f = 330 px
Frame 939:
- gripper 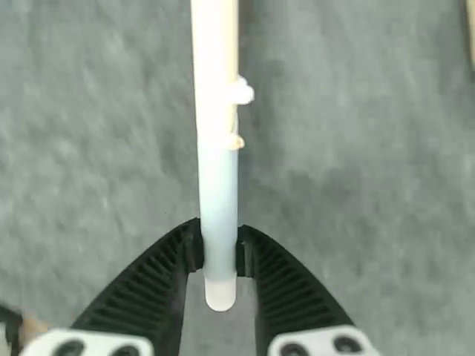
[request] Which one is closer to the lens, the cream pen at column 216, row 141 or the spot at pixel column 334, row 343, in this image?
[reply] The spot at pixel column 334, row 343
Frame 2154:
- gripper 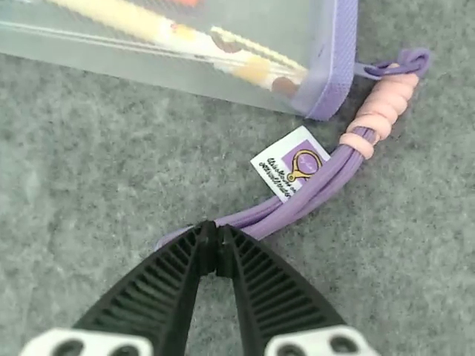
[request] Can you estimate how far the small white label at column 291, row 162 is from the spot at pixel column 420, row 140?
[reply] 2.4 inches
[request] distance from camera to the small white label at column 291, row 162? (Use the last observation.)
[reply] 5.7 inches
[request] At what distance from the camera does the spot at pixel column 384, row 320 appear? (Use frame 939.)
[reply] 6.4 inches
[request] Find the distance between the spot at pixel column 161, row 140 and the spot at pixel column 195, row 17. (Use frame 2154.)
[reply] 2.2 inches
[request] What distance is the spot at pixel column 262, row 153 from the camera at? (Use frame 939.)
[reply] 4.9 inches
